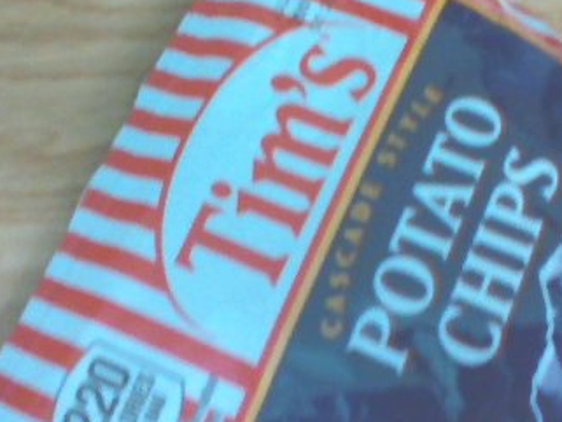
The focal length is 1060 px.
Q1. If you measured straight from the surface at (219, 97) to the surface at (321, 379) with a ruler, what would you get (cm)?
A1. About 5.3 centimetres.

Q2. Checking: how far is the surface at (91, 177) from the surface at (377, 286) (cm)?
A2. About 5.6 centimetres.

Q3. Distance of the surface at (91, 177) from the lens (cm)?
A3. About 19.3 centimetres.

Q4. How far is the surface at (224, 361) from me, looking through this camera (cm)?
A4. About 17.5 centimetres.

